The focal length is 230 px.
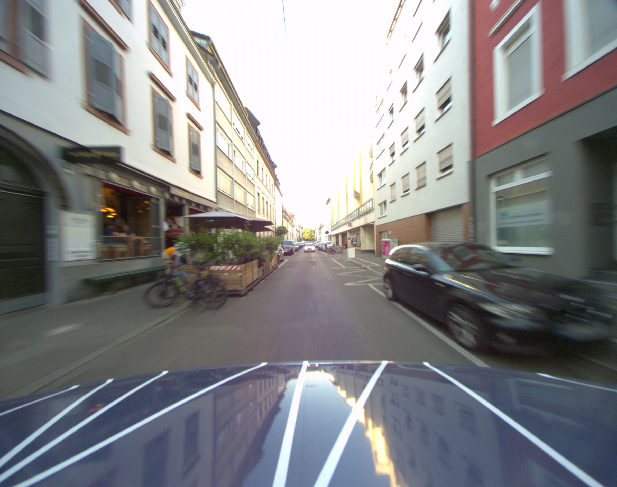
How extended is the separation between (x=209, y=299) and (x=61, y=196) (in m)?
4.13

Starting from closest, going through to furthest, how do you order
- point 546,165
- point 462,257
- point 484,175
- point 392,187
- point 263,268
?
point 462,257
point 546,165
point 484,175
point 263,268
point 392,187

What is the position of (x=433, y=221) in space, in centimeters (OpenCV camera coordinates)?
(630, -111, 1180)

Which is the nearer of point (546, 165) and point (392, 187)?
point (546, 165)

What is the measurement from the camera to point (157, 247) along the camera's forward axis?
8.69 m

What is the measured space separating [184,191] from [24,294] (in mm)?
6619

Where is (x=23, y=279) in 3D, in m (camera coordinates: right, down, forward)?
(-5.92, 0.76, 4.80)

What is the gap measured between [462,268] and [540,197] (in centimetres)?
381

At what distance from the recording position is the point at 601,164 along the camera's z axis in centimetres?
504

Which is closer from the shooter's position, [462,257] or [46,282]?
[462,257]

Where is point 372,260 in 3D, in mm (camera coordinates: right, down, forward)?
(4992, 1324, 18313)

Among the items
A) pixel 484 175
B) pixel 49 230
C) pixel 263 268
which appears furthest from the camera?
pixel 263 268

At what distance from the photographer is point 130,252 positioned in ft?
24.5

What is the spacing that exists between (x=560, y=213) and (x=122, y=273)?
37.9 feet

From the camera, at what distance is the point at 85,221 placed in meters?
5.90

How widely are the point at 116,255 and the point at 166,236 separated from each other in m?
3.96

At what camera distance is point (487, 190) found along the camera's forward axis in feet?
25.1

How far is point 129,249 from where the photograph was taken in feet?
24.1

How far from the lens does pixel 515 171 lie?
6.69m

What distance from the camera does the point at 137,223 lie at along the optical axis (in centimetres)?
1113

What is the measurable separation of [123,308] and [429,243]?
491 inches

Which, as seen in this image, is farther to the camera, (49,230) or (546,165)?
(546,165)

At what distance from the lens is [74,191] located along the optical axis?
5.65 metres
